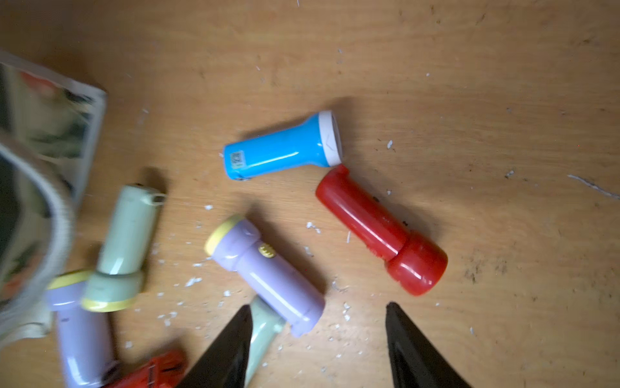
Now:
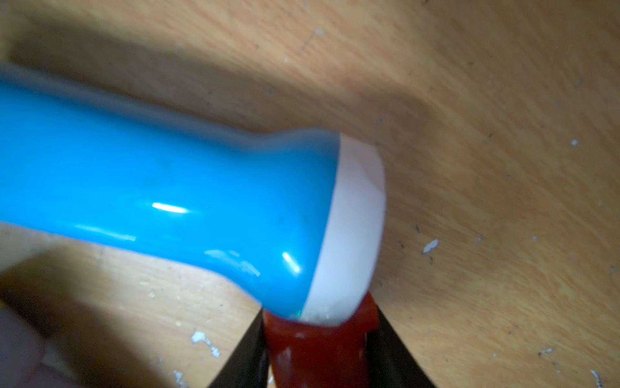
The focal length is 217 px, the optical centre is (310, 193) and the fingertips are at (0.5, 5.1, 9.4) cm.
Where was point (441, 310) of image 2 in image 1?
[415, 172]
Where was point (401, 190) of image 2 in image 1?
[363, 128]
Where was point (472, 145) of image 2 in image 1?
[381, 99]
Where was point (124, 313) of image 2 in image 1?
[280, 221]
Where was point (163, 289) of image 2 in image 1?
[290, 206]
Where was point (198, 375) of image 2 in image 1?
[314, 246]
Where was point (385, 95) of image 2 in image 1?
[339, 102]
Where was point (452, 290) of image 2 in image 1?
[415, 159]
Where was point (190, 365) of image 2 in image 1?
[310, 241]
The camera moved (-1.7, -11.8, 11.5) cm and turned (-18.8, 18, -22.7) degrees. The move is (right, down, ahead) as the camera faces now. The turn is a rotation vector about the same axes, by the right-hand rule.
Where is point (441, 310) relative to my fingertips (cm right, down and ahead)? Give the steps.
Match in image 1: (415, 172)
Lens distortion: small
With the camera's turn undone = (415, 172) rotated by (18.8, -18, 22.7) degrees = (358, 132)
Shift in y = 132 - 310 = -178 px
Pixels from centre = 132 - 193 = -61 px
Depth = (focal length × move down - pixels from centre × move ahead) / shift = (217 × (-11.8) - (-61) × 11.5) / (-178) = (-2560.6 - (-701.5)) / (-178) = -1859.1 / (-178) = 10.4 cm
Right of the camera ≈ 6.3 cm
Down from the camera ≈ 5.2 cm
Offset = (right, down, depth) - fingertips = (6.3, 5.2, 10.4) - (0.5, 5.1, 9.4) = (5.8, 0.1, 1.0) cm
Between the fingers? no
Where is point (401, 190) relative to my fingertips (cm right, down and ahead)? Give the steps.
Match in image 1: (363, 128)
Lens distortion: small, but non-square pixels can throw off triangulation
Estimated depth ≈ 9.2 cm
Right of the camera = (x - centre x) × depth / focal length = (401 - 310) × 9.2 / 217 = 3.9 cm
Down from the camera = (y - centre y) × depth / focal length = (190 - 193) × 9.2 / 217 = -0.1 cm
Offset = (right, down, depth) - fingertips = (3.9, -0.1, 9.2) - (0.5, 5.1, 9.4) = (3.4, -5.2, -0.2) cm
Between the fingers? no
